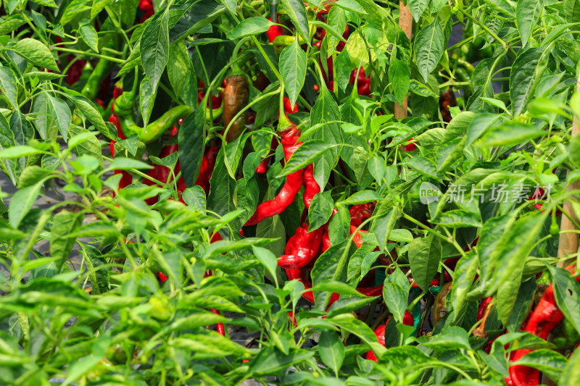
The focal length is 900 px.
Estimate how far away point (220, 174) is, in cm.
107.9
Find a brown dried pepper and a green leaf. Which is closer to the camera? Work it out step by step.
Brown dried pepper: at (235, 105), depth ≈ 108.3 cm
Green leaf: at (326, 134), depth ≈ 97.9 cm
Compare the depths: 97.9 < 108.3
Closer to the camera: green leaf
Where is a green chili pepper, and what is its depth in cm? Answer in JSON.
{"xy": [156, 124], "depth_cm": 114.4}
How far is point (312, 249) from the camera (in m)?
1.059
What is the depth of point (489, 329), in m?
0.860
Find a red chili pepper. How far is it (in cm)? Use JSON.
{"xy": [288, 184], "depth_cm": 104.2}
